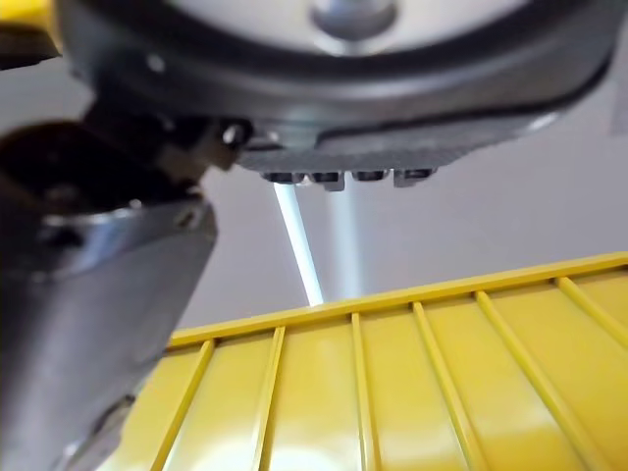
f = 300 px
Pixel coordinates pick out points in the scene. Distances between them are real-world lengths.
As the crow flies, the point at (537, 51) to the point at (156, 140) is 6.1cm.
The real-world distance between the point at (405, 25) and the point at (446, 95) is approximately 1.2cm.
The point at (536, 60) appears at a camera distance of 4.4cm.
